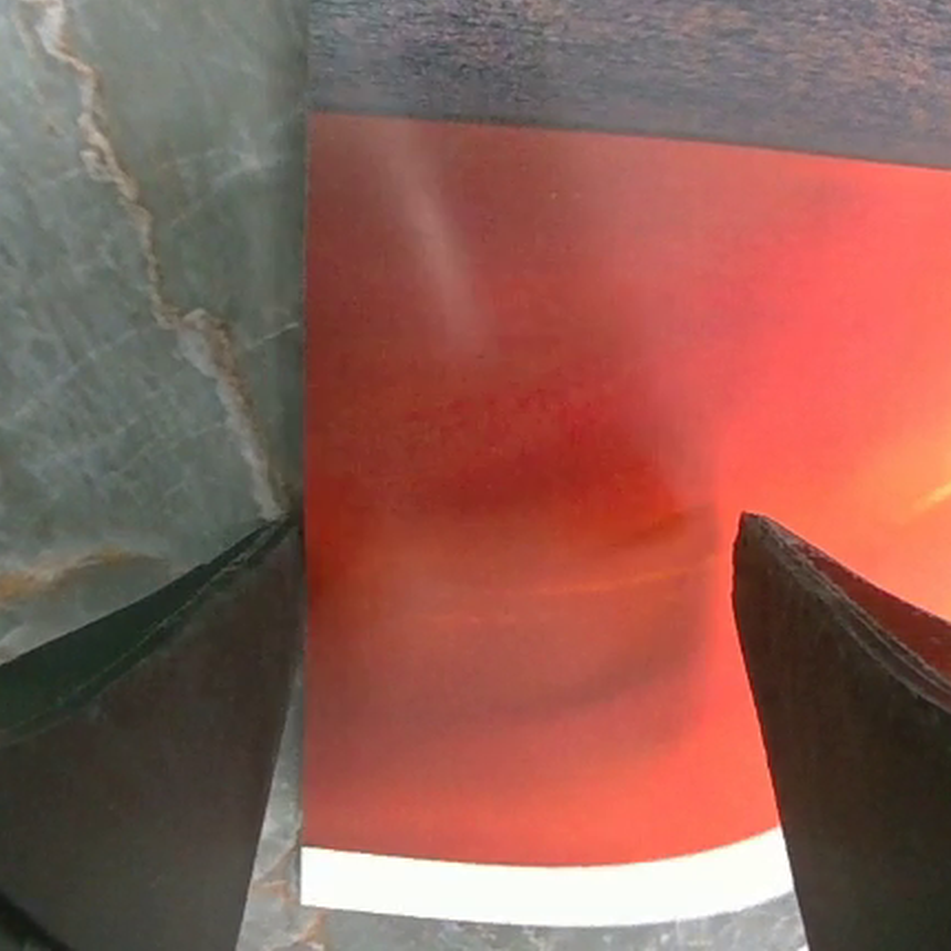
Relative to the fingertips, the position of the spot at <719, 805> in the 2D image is lower.
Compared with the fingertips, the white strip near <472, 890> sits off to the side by 10 millimetres left.
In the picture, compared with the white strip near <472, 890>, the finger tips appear higher.
